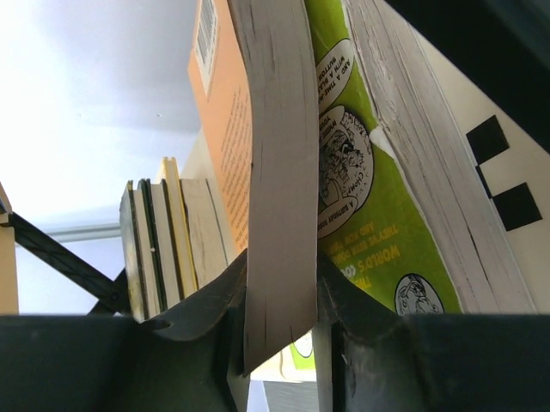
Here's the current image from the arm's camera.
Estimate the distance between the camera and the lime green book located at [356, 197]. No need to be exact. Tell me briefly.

135 millimeters from the camera.

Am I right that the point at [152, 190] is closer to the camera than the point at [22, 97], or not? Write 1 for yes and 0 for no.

1

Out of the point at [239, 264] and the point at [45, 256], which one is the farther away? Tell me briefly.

The point at [45, 256] is deeper.

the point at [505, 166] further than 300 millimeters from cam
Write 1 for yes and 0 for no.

0

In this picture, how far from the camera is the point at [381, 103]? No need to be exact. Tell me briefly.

The point at [381, 103] sits about 120 millimeters away.

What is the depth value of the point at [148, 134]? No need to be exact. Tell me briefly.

The camera is 587 millimeters from the point at [148, 134].

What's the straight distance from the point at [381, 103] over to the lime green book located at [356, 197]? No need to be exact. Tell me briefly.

roughly 34 millimeters

